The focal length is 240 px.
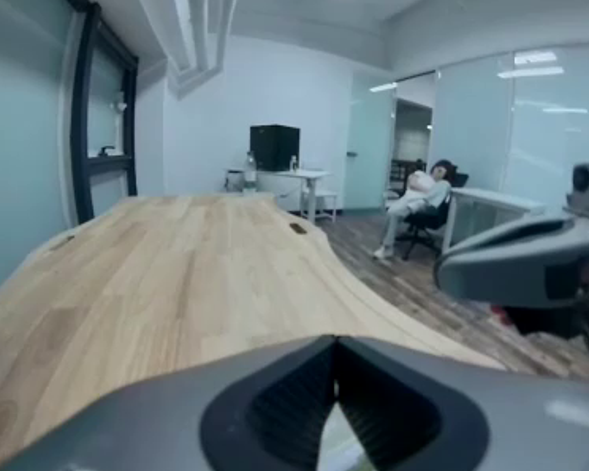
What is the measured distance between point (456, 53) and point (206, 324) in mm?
3919

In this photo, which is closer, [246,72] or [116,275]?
[116,275]

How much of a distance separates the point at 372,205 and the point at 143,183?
357.8 centimetres

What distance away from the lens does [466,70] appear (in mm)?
2199

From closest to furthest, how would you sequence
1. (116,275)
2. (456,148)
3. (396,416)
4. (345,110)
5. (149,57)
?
(396,416) → (116,275) → (149,57) → (456,148) → (345,110)

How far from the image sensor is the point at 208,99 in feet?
9.302

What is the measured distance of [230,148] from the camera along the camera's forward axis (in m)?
3.124

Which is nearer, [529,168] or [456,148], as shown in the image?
[529,168]

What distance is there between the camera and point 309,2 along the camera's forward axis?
2.736 metres

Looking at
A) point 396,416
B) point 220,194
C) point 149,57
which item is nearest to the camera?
point 396,416

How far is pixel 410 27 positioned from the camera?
282.8 centimetres

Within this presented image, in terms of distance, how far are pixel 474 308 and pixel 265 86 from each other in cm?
354.3

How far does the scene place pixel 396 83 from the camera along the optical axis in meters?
3.508

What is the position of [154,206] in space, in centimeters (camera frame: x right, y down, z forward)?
(-59.2, -11.2, 94.9)

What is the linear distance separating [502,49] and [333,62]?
2420mm

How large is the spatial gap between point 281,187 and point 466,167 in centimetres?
253.4

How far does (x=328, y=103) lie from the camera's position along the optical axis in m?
3.355

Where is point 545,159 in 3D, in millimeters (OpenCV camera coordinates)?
(2491, -739, 1545)

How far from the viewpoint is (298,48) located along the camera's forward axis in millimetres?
2944

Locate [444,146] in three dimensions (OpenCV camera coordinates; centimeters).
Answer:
(205.8, -123.2, 277.9)

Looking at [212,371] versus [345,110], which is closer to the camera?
[212,371]

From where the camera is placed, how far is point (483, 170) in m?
2.263

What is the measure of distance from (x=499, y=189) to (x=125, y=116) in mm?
3864
